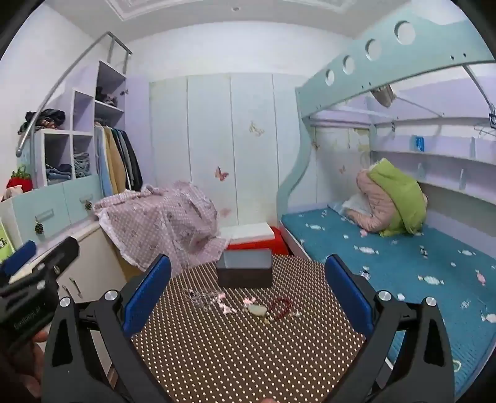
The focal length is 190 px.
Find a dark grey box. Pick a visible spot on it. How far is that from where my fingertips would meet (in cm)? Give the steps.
Where the fingertips would meet: pixel (249, 255), depth ≈ 12.9 cm
Dark grey box: pixel (240, 269), depth ≈ 45.7 cm
Ahead = object depth - fingertip depth = 45.7 - 12.9 = 32.8 cm
Right of the fingertips ≈ -1.9 cm
Down from the fingertips ≈ 13.0 cm
Distance = sqrt(ahead^2 + right^2 + down^2) = sqrt(32.8^2 + (-1.9)^2 + 13.0^2) = 35.3 cm
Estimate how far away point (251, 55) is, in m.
1.467
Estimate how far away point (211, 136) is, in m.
1.615
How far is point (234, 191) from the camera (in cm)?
175.6
